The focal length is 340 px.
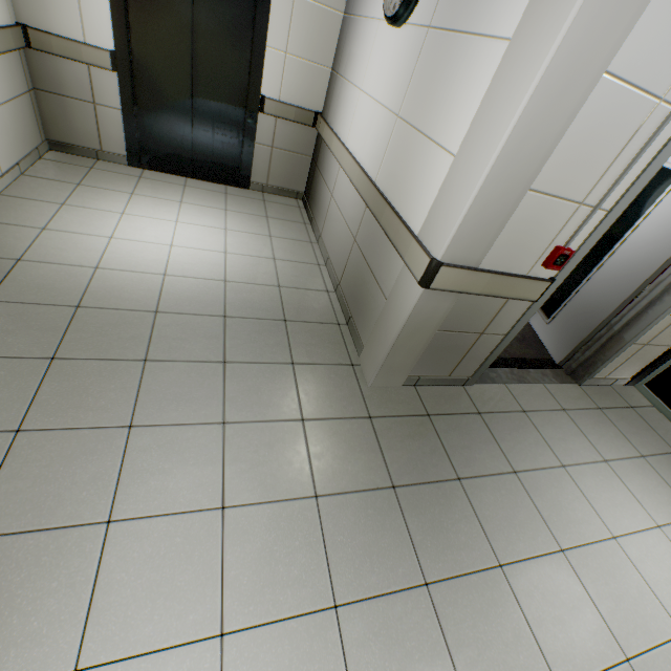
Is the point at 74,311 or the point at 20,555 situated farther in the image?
the point at 74,311

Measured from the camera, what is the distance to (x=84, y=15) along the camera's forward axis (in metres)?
3.30

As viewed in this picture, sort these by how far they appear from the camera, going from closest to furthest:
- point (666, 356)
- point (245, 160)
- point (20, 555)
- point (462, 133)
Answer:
point (20, 555), point (462, 133), point (666, 356), point (245, 160)

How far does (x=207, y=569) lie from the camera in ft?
5.00

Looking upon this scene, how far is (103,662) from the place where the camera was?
1.24m

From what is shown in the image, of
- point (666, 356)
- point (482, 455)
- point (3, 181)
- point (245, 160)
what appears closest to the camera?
point (482, 455)

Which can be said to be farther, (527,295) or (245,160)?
(245,160)

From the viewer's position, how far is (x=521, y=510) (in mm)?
2213

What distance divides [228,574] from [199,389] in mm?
1064

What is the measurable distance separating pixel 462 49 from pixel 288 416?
2.36 metres

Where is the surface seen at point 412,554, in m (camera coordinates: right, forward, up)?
(0.42, 1.82, -1.19)

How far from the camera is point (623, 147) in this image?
5.54 feet

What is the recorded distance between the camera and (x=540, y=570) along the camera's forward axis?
1.95 metres

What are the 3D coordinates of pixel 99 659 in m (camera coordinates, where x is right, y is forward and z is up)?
(-0.88, 1.24, -1.20)

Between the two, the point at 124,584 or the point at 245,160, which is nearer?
the point at 124,584

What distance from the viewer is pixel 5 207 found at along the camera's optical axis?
2984 mm

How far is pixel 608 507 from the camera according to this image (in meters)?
2.43

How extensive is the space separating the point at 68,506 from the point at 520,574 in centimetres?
238

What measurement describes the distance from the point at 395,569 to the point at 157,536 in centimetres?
119

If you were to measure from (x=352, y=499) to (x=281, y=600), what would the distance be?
23.7 inches

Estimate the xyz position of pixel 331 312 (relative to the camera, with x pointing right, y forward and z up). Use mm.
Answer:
(-35, 3201, 215)

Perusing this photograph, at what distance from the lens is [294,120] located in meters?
4.27

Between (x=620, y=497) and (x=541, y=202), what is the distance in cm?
231
